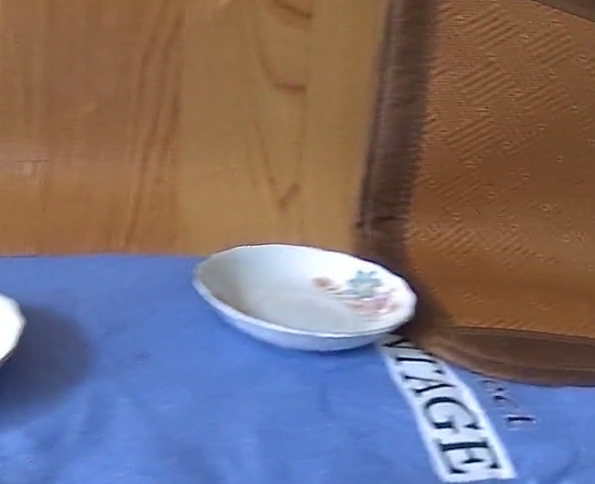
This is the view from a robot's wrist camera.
distance camera the brown woven mat at column 548, row 179 0.457 meters
How far is the brown woven mat at column 548, row 179 located from the spot at column 344, row 65? 0.171 meters
How far apart, point to point, are the spot at column 455, row 239 and the spot at column 480, row 269? 0.032 meters
Of the two, the spot at column 376, row 391 and the spot at column 480, row 269, which is closest to the camera? the spot at column 376, row 391
Would the spot at column 78, row 32 be more than 0.2 meters from the camera in this shot? yep
